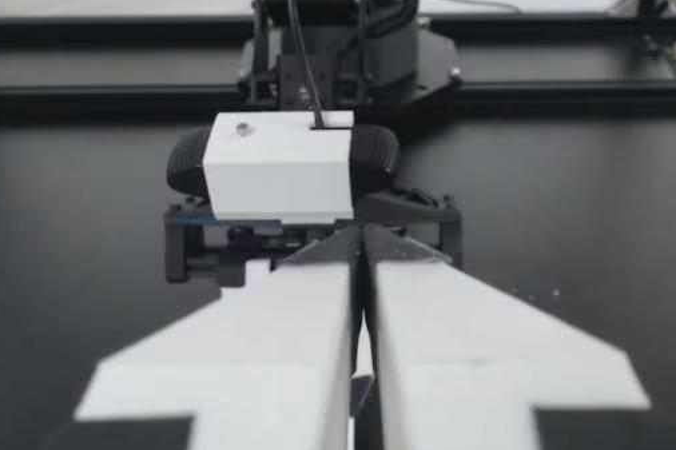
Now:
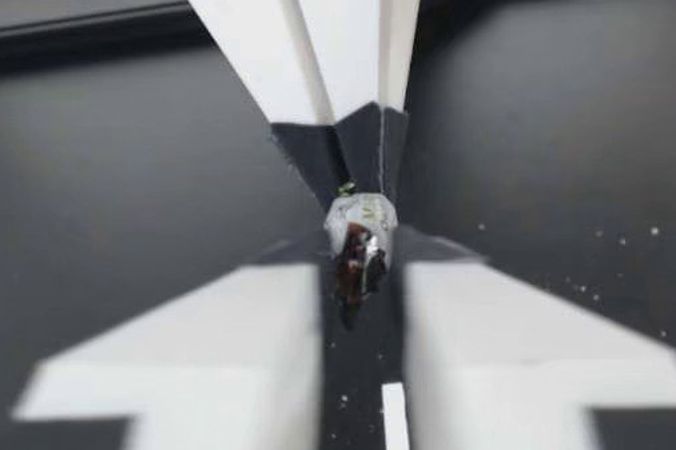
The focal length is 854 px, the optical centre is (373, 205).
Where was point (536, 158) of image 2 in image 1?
[478, 236]
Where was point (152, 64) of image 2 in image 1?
[169, 131]
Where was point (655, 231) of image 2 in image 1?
[564, 298]
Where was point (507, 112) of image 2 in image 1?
[458, 201]
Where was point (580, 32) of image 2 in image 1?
[523, 149]
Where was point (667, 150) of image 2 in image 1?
[580, 242]
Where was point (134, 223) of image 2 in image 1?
[147, 250]
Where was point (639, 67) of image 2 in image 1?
[566, 180]
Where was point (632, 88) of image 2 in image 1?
[559, 195]
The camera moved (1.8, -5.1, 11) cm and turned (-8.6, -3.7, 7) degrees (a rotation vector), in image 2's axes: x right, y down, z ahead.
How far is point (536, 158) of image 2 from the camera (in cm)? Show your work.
Match in image 1: (478, 236)
Lens distortion: small
With the camera's turn undone = (478, 236) rotated by (8.6, 3.7, -7) degrees = (531, 91)
Parallax in y = 91 − 158 = -67 px
Pixels from centre = 91 − 205 = -114 px
Depth = (focal length × move down − pixels from centre × move ahead) / parallax = (854 × (-5.1) − (-114) × 11) / (-67) = (-4355.4 − (-1254)) / (-67) = -3101.4 / (-67) = 46.3 cm
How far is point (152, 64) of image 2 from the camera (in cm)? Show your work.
Match in image 1: (169, 131)
Lens distortion: small
With the camera's turn undone = (169, 131) rotated by (8.6, 3.7, -7) degrees = (207, 24)
Parallax in x = 207 − 152 = 55 px
Pixels from centre = 207 − 373 = -166 px
Depth = (focal length × move right − pixels from centre × move ahead) / parallax = (854 × 1.8 − (-166) × 11) / 55 = (1537.2 − (-1826)) / 55 = 3363.2 / 55 = 61.1 cm
